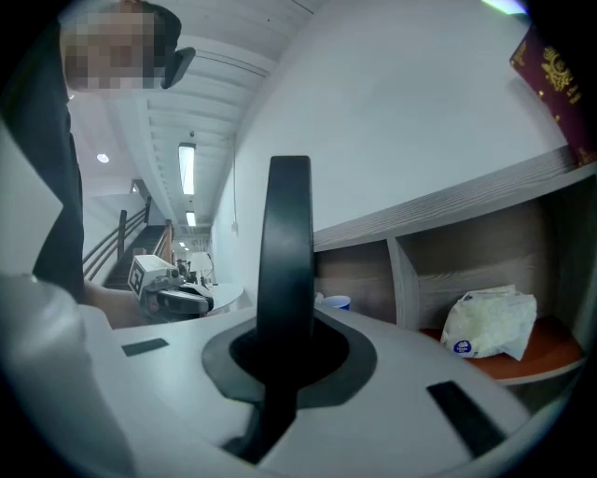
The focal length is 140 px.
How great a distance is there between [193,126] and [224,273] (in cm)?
213.3

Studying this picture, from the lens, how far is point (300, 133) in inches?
20.14

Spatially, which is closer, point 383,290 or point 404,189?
point 404,189

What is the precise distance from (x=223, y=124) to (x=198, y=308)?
6.626ft

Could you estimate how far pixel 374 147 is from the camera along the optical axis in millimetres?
287

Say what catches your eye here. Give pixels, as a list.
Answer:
- dark red book (555, 78)
- white bag (490, 324)

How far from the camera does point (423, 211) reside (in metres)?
0.207

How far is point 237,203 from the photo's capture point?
1.291 meters

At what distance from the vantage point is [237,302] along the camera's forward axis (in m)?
1.475

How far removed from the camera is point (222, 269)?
7.429ft

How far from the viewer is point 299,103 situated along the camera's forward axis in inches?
19.99

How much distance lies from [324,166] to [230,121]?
1727 millimetres

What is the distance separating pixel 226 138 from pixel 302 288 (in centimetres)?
223.6

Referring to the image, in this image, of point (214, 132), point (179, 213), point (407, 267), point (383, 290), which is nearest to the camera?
point (407, 267)

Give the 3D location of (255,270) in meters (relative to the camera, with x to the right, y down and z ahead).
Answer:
(-0.291, 0.254, 0.945)

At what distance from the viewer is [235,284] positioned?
4.615 ft

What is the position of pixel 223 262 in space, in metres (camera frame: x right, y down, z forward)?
(-1.196, 0.471, 2.120)

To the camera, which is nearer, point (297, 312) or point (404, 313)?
point (297, 312)
